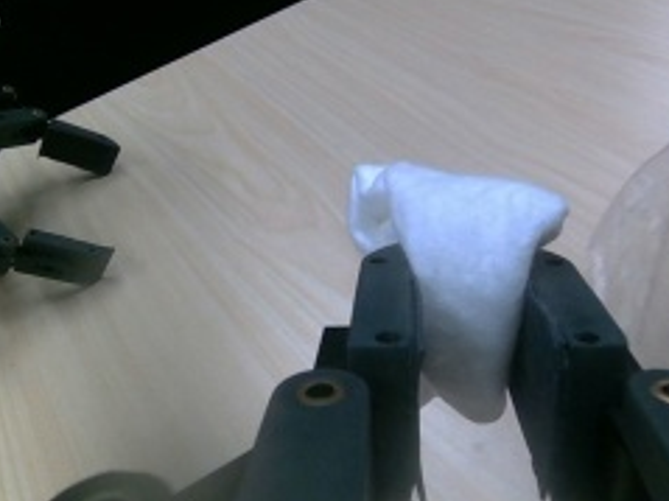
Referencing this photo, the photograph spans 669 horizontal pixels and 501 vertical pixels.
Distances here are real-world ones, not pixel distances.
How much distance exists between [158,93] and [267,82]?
8.4 centimetres

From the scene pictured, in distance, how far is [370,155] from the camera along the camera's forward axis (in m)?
0.357

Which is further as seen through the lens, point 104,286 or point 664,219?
point 104,286

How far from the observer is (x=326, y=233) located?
0.319 meters

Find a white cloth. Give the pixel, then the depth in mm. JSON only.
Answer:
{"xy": [460, 250], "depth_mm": 91}

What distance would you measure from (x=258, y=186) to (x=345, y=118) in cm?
7.4

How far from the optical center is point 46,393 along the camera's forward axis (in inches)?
11.37

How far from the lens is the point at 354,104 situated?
398mm

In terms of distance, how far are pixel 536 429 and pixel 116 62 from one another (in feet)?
2.137

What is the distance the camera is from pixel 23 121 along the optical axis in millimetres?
365

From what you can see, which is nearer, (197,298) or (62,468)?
(62,468)

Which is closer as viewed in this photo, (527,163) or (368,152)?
(527,163)

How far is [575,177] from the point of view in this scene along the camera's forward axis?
0.307 metres

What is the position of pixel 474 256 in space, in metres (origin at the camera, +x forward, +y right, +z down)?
(0.091, 0.021, 0.001)

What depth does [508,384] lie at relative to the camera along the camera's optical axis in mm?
94

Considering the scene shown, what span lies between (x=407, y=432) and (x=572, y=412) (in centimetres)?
2.0

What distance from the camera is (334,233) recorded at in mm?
318

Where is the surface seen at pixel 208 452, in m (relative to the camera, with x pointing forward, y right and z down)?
(0.248, -0.049, 0.080)
